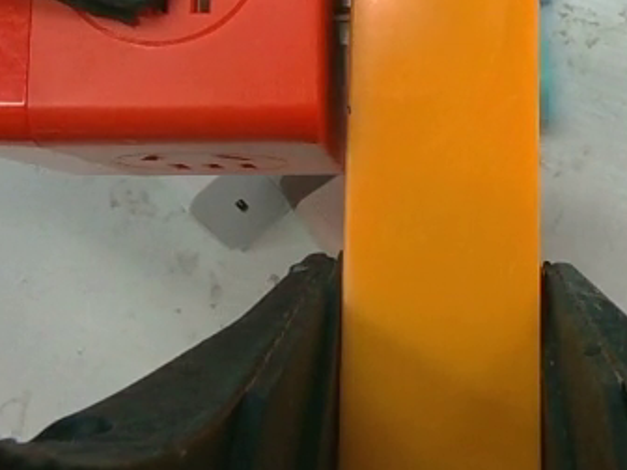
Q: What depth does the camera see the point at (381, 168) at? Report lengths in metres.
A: 0.126 metres
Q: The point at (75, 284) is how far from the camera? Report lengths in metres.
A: 0.301 metres
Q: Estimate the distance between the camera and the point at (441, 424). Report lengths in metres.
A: 0.122 metres
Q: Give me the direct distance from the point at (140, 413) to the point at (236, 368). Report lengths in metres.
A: 0.015 metres
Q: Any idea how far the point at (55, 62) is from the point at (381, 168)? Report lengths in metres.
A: 0.051 metres
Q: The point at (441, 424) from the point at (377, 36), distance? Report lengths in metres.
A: 0.061 metres
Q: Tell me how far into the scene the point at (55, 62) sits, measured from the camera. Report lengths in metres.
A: 0.127 metres
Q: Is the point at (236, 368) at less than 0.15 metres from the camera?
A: yep
